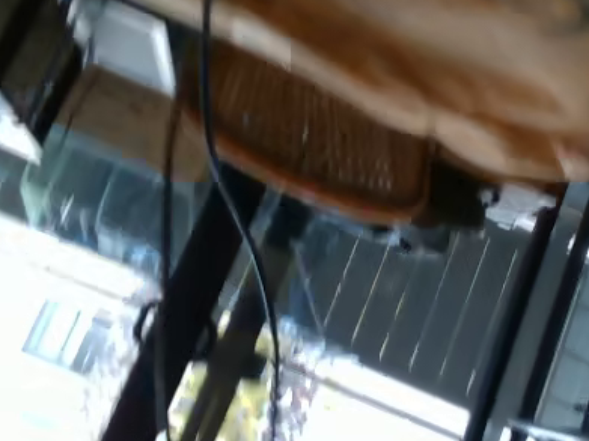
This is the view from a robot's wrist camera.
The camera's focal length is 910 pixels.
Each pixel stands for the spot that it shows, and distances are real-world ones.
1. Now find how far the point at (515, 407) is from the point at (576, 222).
About 0.68 m.
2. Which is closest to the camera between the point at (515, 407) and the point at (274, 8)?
I'd say the point at (274, 8).
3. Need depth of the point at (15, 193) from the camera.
The camera is 3.11 m from the point at (15, 193).
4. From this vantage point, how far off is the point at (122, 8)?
1.86 m or so.
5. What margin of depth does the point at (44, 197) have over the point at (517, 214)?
My estimate is 0.81 m.
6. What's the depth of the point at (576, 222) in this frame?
That's 3.17 m.
